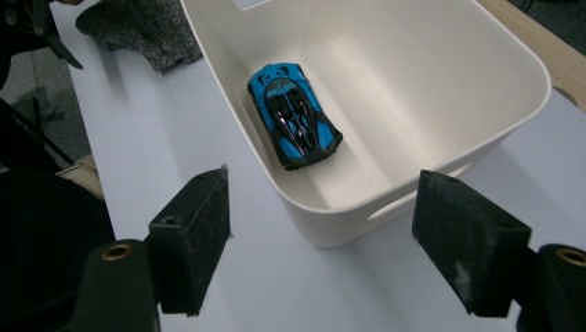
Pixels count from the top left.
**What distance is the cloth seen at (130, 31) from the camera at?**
approximately 387mm

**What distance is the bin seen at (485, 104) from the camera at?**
approximately 253mm

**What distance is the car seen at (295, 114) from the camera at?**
approximately 313mm

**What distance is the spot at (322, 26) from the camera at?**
approximately 382mm

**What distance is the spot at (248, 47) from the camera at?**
approximately 358mm

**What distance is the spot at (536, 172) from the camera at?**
approximately 307mm

